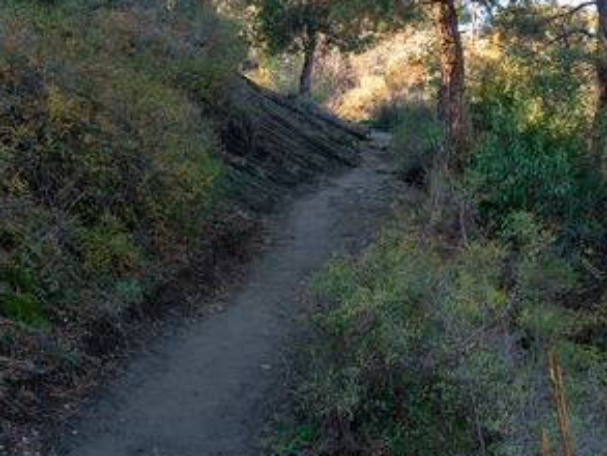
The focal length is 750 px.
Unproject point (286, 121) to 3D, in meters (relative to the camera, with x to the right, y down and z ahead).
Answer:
(-0.51, -3.20, 22.24)

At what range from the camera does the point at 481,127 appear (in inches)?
657

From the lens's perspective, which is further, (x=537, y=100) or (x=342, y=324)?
(x=537, y=100)

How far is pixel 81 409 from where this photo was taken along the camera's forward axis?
22.3 feet

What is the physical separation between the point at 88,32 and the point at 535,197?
9.04 m

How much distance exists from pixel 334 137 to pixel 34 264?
17432 mm

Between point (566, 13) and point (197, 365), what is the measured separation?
11.5 m

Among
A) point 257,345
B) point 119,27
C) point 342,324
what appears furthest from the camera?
point 119,27

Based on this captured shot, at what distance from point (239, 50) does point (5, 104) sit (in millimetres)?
9836

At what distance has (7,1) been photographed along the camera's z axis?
41.0 feet

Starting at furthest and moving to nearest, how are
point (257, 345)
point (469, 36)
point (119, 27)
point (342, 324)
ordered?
point (469, 36) > point (119, 27) > point (257, 345) > point (342, 324)

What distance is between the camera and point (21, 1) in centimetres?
1377

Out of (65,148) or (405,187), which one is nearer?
(65,148)

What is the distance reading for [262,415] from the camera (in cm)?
716

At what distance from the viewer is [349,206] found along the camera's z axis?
55.7 feet

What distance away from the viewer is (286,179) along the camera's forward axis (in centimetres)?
1848

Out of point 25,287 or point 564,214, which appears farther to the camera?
point 564,214

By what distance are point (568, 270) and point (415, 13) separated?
6676 millimetres

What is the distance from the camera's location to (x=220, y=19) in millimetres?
18996

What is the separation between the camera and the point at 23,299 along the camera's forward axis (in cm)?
745

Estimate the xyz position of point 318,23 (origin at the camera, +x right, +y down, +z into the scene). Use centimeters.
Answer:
(32, -453, 1640)

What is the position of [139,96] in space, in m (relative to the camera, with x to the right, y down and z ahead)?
(-2.44, -1.97, 10.99)

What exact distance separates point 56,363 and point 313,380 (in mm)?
2462
